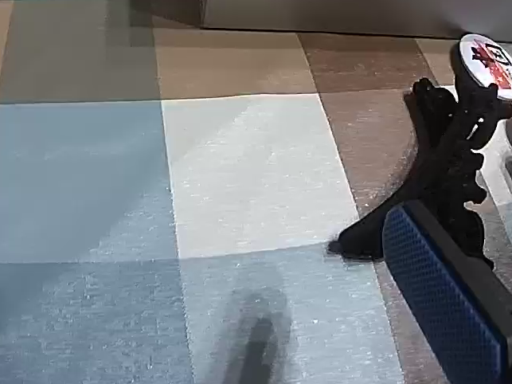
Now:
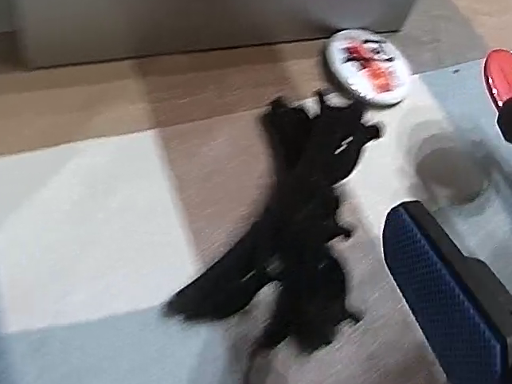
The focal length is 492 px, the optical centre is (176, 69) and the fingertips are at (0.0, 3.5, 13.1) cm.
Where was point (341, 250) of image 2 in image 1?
[475, 210]
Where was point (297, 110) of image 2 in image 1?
[443, 90]
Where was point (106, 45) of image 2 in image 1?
[274, 16]
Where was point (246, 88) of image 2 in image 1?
[392, 69]
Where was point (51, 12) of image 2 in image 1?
out of view
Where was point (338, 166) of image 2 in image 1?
[478, 138]
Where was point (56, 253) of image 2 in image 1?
[230, 190]
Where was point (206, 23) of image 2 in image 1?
[361, 9]
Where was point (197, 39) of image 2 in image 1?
[350, 23]
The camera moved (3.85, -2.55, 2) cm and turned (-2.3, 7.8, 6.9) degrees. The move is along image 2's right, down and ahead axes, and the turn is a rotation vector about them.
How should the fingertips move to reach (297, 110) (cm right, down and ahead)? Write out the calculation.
Match in image 1: (443, 90)
Lens distortion: noticeable, but triangulation still works here
Without the rotation = (443, 90) rotated by (2.3, -7.8, -6.9) degrees = (361, 43)
Parallax in y = 43 - 110 = -67 px
Pixels from centre = 43 - 69 = -26 px
Depth = (focal length · move down - pixels from centre · move ahead) / parallax = (492 · (-2.55) - (-26) · 2) / (-67) = (-1254.6 - (-52)) / (-67) = -1202.6 / (-67) = 17.9 cm
Right of the camera = (x - centre x) · depth / focal length = (297 - 176) · 17.9 / 492 = 4.4 cm
Down from the camera = (y - centre y) · depth / focal length = (110 - 69) · 17.9 / 492 = 1.5 cm
Offset = (right, down, depth) - fingertips = (4.4, 1.5, 17.9) - (0.0, 3.5, 13.1) = (4.4, -2.0, 4.8) cm
Between the fingers? no
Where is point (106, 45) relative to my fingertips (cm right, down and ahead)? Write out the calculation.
Match in image 1: (274, 16)
Lens distortion: small
Without the rotation = (274, 16) rotated by (2.3, -7.8, -6.9) degrees = (198, -10)
Parallax in x = 198 - 106 = 92 px
Pixels from centre = 198 - 176 = 22 px
Depth = (focal length · move right - pixels from centre · move ahead) / parallax = (492 · 3.85 - 22 · 2) / 92 = (1894.2 - 44) / 92 = 1850.2 / 92 = 20.1 cm
Right of the camera = (x - centre x) · depth / focal length = (106 - 176) · 20.1 / 492 = -2.9 cm
Down from the camera = (y - centre y) · depth / focal length = (45 - 69) · 20.1 / 492 = -1.0 cm
Offset = (right, down, depth) - fingertips = (-2.9, -1.0, 20.1) - (0.0, 3.5, 13.1) = (-2.9, -4.5, 7.0) cm
Between the fingers? no
